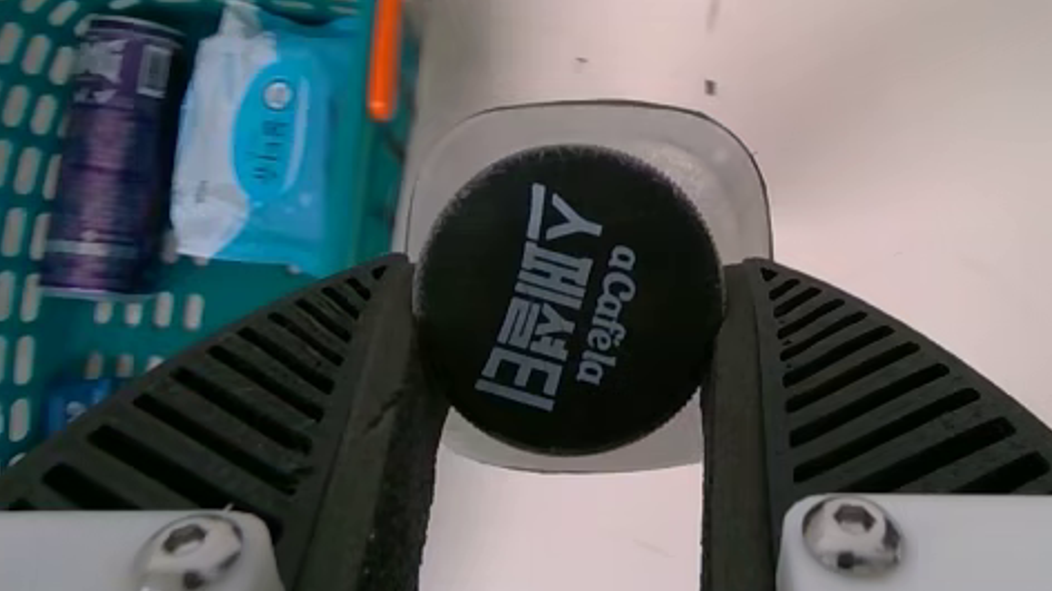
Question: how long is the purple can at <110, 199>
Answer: roughly 15.0 cm

